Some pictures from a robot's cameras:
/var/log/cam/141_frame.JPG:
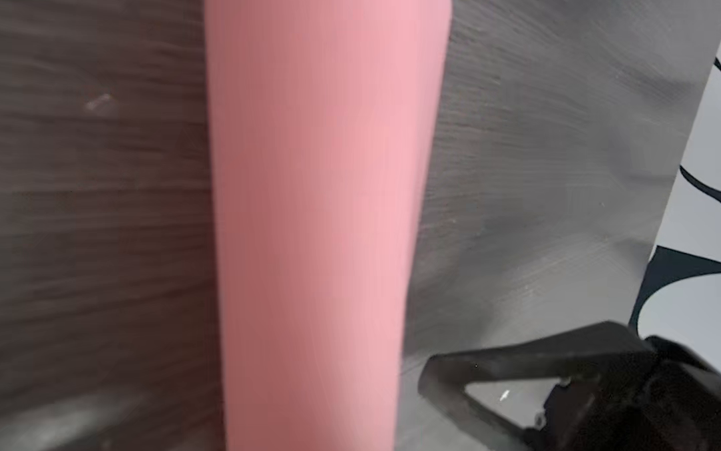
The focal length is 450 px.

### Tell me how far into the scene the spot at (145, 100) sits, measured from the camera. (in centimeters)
Roughly 7.5 centimeters from the viewpoint.

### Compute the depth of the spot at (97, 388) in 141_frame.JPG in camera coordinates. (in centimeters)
Looks like 8.1 centimeters.

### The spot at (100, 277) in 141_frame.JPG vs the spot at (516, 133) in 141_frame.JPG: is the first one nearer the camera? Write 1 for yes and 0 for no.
1

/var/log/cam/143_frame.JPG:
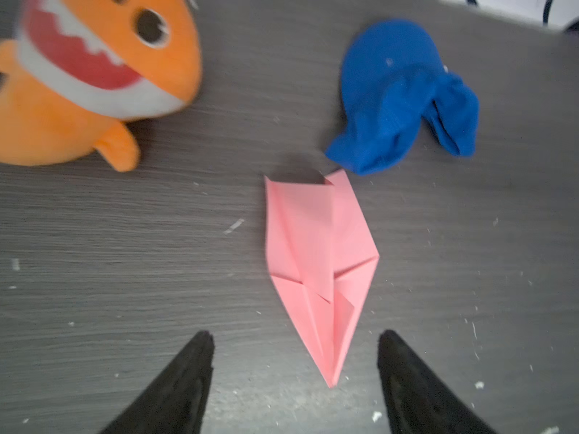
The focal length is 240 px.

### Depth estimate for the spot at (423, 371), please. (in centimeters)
The depth is 7.3 centimeters.

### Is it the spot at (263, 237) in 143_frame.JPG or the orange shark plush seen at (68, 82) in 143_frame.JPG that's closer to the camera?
Looks like the orange shark plush seen at (68, 82) in 143_frame.JPG.

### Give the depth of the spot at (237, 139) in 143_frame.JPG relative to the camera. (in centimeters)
About 26.6 centimeters from the camera.

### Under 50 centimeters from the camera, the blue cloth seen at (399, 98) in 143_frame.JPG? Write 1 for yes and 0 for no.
1

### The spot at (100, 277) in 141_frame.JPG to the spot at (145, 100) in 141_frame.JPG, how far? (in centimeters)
About 3.1 centimeters, straight-line.

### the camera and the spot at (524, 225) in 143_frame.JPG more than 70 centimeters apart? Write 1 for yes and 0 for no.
0

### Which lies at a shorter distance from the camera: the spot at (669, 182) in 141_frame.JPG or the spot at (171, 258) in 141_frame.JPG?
Looks like the spot at (171, 258) in 141_frame.JPG.

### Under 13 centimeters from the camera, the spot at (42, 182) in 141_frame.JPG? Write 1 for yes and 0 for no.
1

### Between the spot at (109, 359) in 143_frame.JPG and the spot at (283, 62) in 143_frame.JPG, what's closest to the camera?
It's the spot at (109, 359) in 143_frame.JPG.

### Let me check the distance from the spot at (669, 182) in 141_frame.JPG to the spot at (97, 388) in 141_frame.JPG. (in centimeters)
They're about 59.1 centimeters apart.

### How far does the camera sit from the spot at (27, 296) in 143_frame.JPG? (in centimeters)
Somewhere near 21.5 centimeters.

